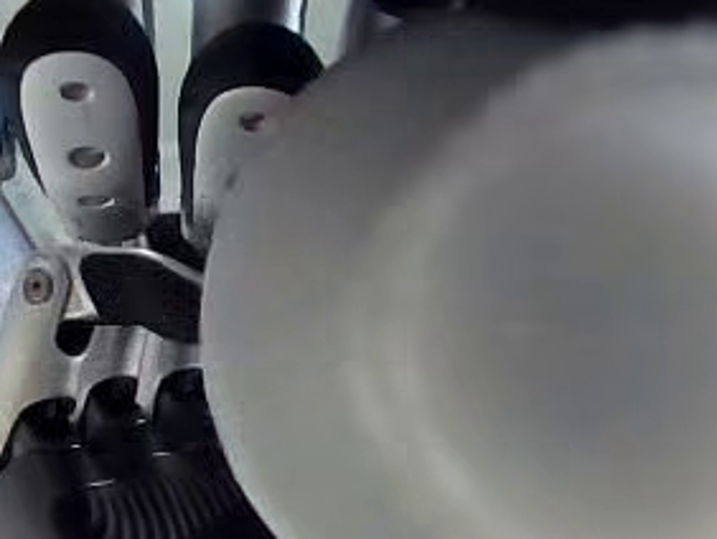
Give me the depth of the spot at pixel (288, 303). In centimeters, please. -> 7.9cm
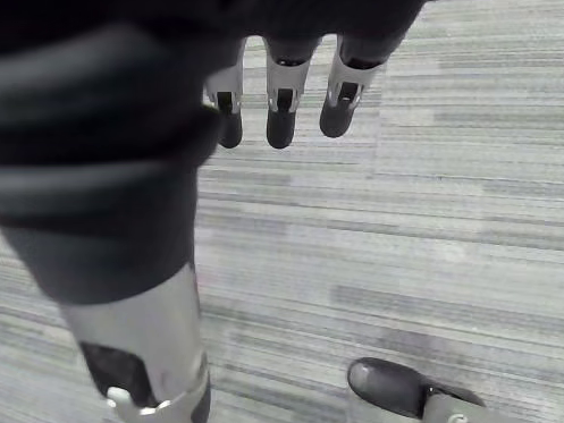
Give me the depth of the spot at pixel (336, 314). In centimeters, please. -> 60.8cm
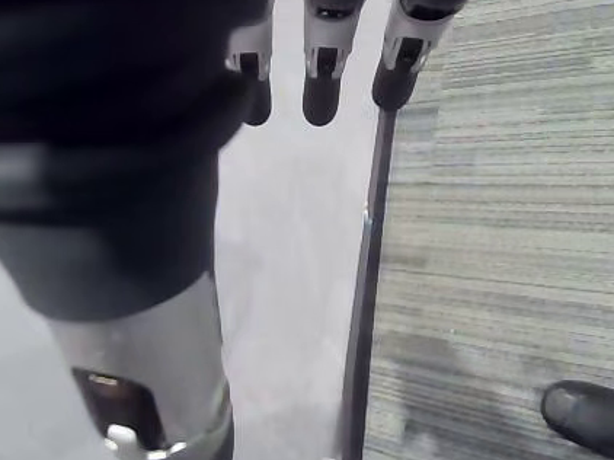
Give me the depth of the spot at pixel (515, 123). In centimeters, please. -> 65.9cm
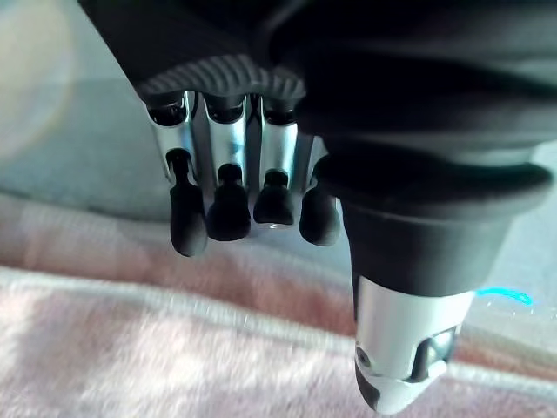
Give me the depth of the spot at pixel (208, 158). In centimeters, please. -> 12.8cm
